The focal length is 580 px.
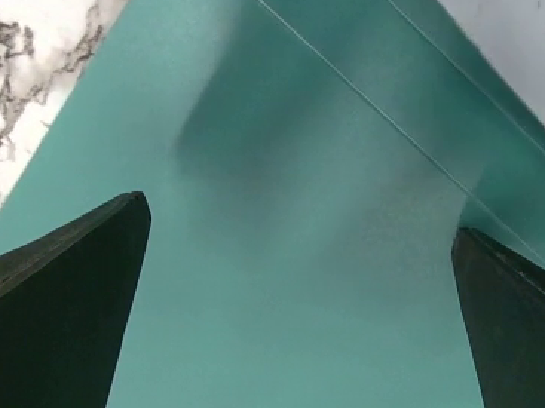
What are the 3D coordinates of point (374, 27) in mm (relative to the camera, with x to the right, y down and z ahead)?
(23, -39, 124)

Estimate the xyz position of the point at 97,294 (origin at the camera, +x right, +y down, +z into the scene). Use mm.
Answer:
(-37, 19, 129)

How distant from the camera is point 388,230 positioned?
0.511 ft

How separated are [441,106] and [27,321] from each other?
0.09 m

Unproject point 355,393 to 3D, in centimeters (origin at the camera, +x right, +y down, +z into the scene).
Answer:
(2.9, 6.5, 20.1)

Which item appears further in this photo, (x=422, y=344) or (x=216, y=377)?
(x=216, y=377)

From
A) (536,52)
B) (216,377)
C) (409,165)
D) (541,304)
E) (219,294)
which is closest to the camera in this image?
(541,304)

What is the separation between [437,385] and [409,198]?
0.238 feet

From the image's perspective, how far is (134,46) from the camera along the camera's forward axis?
14.8cm

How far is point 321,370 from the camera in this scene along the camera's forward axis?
19.9cm

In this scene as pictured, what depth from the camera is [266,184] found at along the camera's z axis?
6.31 inches

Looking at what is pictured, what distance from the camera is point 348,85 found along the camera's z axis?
135 millimetres

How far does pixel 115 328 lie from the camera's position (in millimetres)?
140

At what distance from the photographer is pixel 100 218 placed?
138 mm

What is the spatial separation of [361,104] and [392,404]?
0.367ft

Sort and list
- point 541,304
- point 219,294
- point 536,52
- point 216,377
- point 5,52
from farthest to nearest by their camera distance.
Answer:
point 216,377
point 219,294
point 5,52
point 536,52
point 541,304

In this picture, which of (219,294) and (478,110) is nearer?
(478,110)

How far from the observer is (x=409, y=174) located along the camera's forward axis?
0.14 metres

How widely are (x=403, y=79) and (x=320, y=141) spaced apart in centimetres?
2.8

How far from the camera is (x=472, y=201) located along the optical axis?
5.57 inches

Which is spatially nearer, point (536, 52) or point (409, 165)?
point (536, 52)

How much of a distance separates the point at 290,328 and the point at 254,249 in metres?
0.03

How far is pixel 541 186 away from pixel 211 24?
0.09 m
